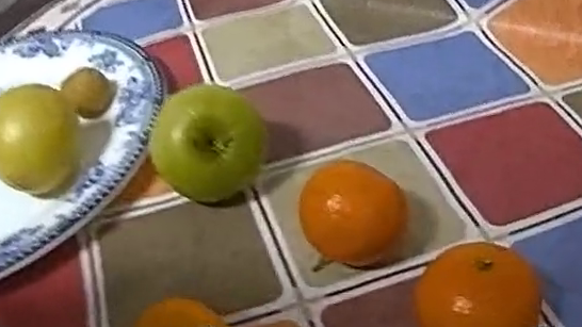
Prompt: left or right: which way does the green apple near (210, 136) go to reach the orange near (477, 295)?
A. right B. left
Response: A. right

Prompt: relative to the green apple, is the orange near (477, 295) down or up in the photo
A. down B. up
Response: A. down

Prompt: Considering the gripper fingers open to 0.1 m, is the green apple narrow enough to fit between them?
A. Yes B. No
Response: A. Yes

